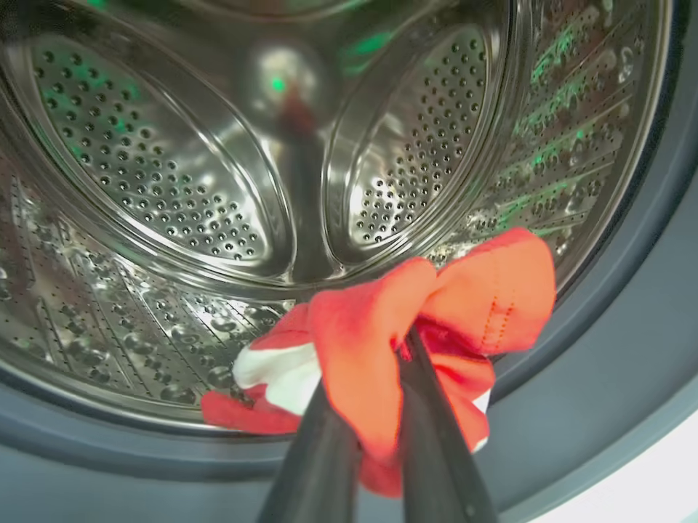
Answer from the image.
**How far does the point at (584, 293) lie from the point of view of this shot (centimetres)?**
15.5

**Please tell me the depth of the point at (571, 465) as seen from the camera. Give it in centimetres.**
14.1

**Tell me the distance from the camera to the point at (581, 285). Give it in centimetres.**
15.9

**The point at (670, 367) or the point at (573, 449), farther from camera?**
point at (573, 449)

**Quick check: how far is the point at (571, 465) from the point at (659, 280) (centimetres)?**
8.4

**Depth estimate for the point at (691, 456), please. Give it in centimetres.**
12.6

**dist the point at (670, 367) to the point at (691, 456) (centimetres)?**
4.7

